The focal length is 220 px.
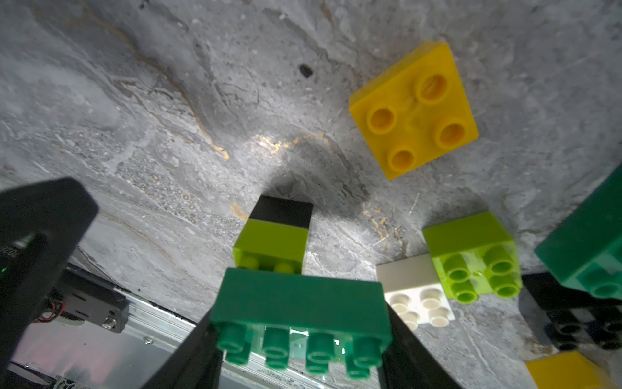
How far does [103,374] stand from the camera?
1.178ft

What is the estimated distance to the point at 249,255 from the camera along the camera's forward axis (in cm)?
9.0

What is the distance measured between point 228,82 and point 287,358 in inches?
3.91

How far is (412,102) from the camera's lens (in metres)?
0.067

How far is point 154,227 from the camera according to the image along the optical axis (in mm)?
144

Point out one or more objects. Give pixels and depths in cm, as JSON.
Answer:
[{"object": "part-built giraffe", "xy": [289, 293], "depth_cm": 7.6}]

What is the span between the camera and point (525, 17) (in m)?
0.066

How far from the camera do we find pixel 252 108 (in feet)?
0.306

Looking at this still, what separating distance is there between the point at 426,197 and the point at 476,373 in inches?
6.92

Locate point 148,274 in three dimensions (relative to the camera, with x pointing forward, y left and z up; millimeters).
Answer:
(181, 127, -65)

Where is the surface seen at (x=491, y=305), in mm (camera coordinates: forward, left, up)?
(135, -118, -67)

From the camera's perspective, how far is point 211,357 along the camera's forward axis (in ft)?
0.255

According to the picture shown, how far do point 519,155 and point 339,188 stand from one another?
0.073 meters

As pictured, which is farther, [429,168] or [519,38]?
[429,168]

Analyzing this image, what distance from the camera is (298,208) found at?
11.0 centimetres

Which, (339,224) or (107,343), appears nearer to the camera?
(339,224)

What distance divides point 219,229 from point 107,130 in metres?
0.074

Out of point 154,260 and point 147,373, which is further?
point 147,373
